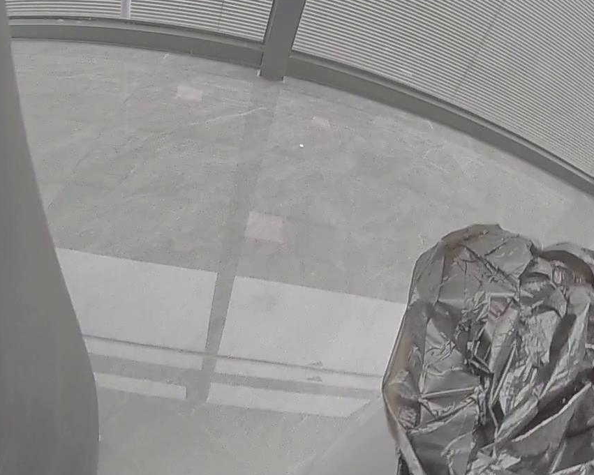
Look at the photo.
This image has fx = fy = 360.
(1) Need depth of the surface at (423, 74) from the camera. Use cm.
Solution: 107.6
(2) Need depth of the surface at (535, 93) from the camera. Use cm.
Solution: 109.3
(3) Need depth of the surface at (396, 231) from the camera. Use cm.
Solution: 58.1
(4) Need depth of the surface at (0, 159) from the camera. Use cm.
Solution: 8.5
